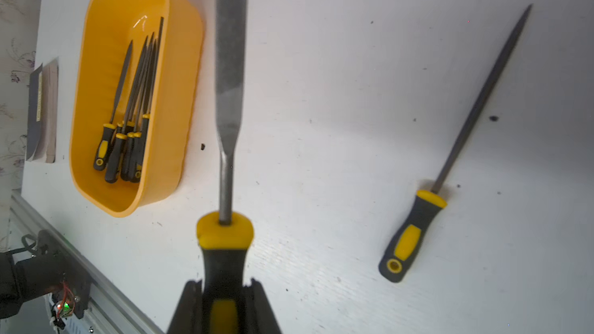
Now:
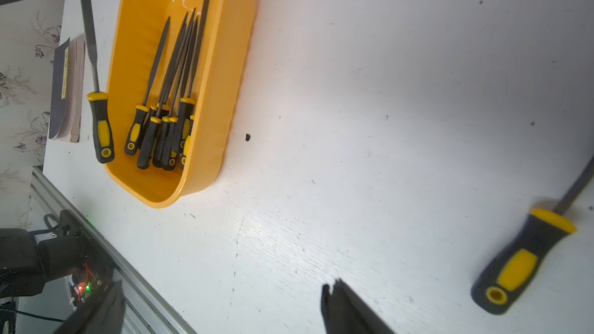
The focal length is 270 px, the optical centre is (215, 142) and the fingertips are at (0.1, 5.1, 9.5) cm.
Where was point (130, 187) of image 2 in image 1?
[97, 200]
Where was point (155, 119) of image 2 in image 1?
[120, 135]
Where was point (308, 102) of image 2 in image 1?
[250, 111]
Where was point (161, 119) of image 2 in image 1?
[126, 135]
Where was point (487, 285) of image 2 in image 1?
[387, 258]
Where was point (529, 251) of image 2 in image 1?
[415, 226]
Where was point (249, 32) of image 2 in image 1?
[199, 53]
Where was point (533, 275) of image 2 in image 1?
[419, 245]
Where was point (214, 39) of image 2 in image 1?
[159, 61]
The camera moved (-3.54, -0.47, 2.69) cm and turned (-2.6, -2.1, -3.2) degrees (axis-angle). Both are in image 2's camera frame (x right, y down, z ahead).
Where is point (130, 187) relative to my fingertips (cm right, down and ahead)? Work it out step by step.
In image 1: (97, 200)
Lens distortion: small
Without the rotation = (97, 200) rotated by (2.6, 2.1, 3.2) degrees = (107, 180)
Disparity in x = 107 − 130 = -23 px
Pixels from centre = 107 − 215 = -108 px
Depth = (focal length × move right − pixels from centre × move ahead) ÷ disparity = (270 × (-3.54) − (-108) × 2.69) ÷ (-23) = (-955.8 − (-290.52)) ÷ (-23) = -665.28 ÷ (-23) = 28.9 cm
Right of the camera ≈ -9.2 cm
Down from the camera ≈ 4.4 cm
Offset = (right, down, depth) − fingertips = (-9.2, 4.4, 28.9) − (0.1, 5.1, 9.5) = (-9.3, -0.7, 19.4) cm
Between the fingers? no
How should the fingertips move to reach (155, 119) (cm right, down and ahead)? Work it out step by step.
In image 1: (120, 135)
Lens distortion: small
Without the rotation = (120, 135) rotated by (2.6, 2.1, 3.2) degrees = (132, 118)
Disparity in x = 132 − 155 = -23 px
Pixels from centre = 132 − 215 = -83 px
Depth = (focal length × move right − pixels from centre × move ahead) ÷ disparity = (270 × (-3.54) − (-83) × 2.69) ÷ (-23) = (-955.8 − (-223.27)) ÷ (-23) = -732.53 ÷ (-23) = 31.8 cm
Right of the camera ≈ -7.1 cm
Down from the camera ≈ -2.5 cm
Offset = (right, down, depth) − fingertips = (-7.1, -2.5, 31.8) − (0.1, 5.1, 9.5) = (-7.2, -7.6, 22.3) cm
Between the fingers? no
